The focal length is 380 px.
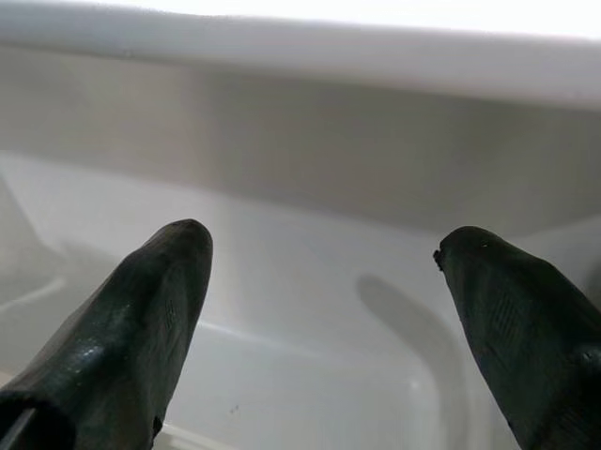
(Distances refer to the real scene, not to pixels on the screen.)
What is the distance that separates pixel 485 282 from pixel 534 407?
2.4 cm

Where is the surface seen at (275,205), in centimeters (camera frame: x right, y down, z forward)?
(-1.1, -0.8, 17.4)

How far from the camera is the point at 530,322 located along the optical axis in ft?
0.214

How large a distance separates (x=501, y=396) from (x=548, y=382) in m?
0.014

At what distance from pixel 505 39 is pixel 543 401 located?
6.5cm

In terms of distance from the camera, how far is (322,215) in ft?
0.549

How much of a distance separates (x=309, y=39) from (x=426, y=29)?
0.90 inches

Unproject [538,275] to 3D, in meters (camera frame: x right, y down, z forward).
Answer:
(0.044, 0.009, 0.069)

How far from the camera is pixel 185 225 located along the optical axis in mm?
95

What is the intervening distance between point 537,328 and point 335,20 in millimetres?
68

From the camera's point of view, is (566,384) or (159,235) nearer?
(566,384)

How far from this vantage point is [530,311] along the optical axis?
0.214 ft

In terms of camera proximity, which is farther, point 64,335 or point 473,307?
point 473,307

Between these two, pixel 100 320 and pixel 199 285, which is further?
pixel 199 285

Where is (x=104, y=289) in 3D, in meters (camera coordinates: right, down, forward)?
(-0.033, 0.011, 0.064)

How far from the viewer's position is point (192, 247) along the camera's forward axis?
8.5cm

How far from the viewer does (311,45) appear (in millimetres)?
76

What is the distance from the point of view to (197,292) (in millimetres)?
86

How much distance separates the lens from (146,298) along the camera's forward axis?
0.207ft

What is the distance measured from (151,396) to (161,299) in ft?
0.054

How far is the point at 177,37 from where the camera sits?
84 millimetres
